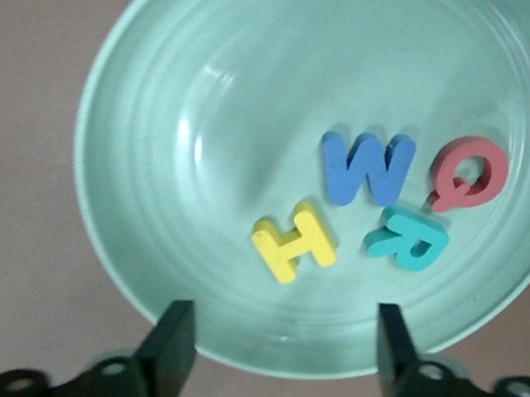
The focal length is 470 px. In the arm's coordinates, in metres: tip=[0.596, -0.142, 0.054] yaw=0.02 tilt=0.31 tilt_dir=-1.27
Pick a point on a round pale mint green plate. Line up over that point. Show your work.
Round pale mint green plate: pixel (353, 18)
Where the gripper would land: (282, 256)
Offset right in the image ≈ 0.032 m
Offset up in the image ≈ 0.101 m
Image right, in the arm's axes = (cos(yaw), sin(yaw)) = (cos(0.02), sin(0.02)) = (1.000, 0.020)
Image up, in the arm's axes = (-sin(yaw), cos(yaw)) = (-0.020, 1.000)
Move = offset right × image right + offset up × image up = 0.032 × (1.000, 0.020) + 0.101 × (-0.020, 1.000) = (0.030, 0.102) m
Target = tip + move = (0.596, -0.142) + (0.030, 0.102) = (0.626, -0.040) m
Distance to move = √(0.030² + 0.102²) = 0.106 m
Already lined up (within 0.02 m)? 0.106 ≥ 0.02, so no
